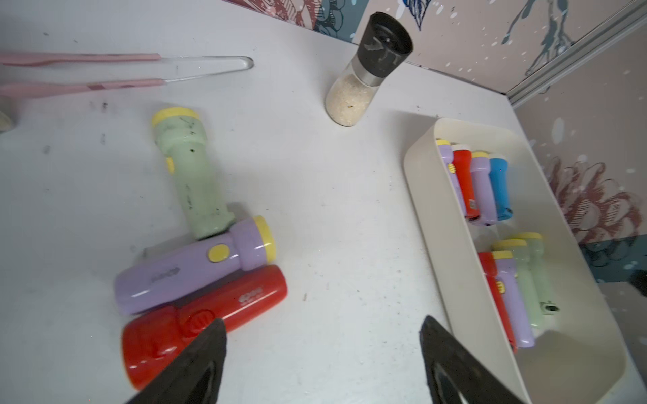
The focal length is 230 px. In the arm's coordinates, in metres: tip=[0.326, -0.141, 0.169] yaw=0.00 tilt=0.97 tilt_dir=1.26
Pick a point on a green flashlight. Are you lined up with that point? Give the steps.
Green flashlight: at (189, 174)
Going straight down, the gripper lands at: (258, 317)
Gap right in the image ≈ -0.082 m
Gap up in the image ≈ 0.112 m
Image right, in the arm's axes = (cos(yaw), sin(yaw)) = (cos(0.00), sin(0.00)) = (1.000, 0.000)
Image up, in the arm's axes = (-sin(yaw), cos(yaw)) = (0.000, 1.000)
Move = gap right × image right + gap up × image up = -0.082 × (1.000, 0.000) + 0.112 × (0.000, 1.000) = (-0.082, 0.112) m
New position = tip + move = (0.326, -0.141) + (-0.082, 0.112) = (0.244, -0.029) m
Distance to move = √((-0.082)² + 0.112²) = 0.139 m
Lined up (within 0.02 m)? 0.139 ≥ 0.02, so no
